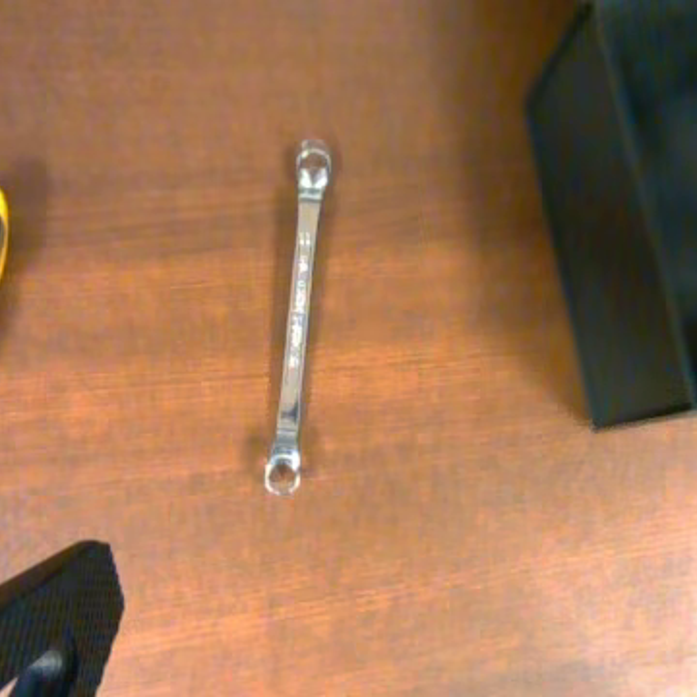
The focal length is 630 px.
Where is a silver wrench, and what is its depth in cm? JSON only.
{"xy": [283, 473], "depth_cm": 28.2}
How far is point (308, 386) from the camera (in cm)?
29.2
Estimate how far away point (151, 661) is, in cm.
25.7
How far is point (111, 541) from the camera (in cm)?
26.4
